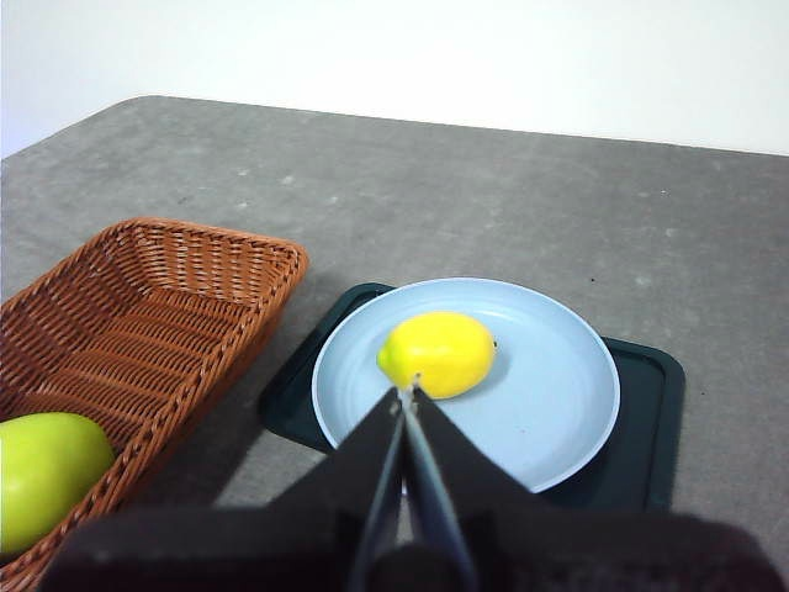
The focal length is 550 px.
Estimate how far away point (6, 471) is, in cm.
27.6
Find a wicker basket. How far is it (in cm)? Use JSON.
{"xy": [136, 310], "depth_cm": 47.7}
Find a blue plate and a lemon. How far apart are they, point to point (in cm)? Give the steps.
Blue plate: at (556, 394), depth ≈ 36.8 cm
Lemon: at (439, 354), depth ≈ 34.4 cm
Difference across the image ≈ 8.4 cm
Depth difference = 36.8 − 34.4 = 2.4 cm
Total distance = √(difference across the image² + depth difference²) = √(8.4² + 2.4²) = 8.7 cm
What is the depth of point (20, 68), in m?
1.023
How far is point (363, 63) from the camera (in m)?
0.750
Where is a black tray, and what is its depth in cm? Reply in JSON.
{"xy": [647, 431], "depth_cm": 34.9}
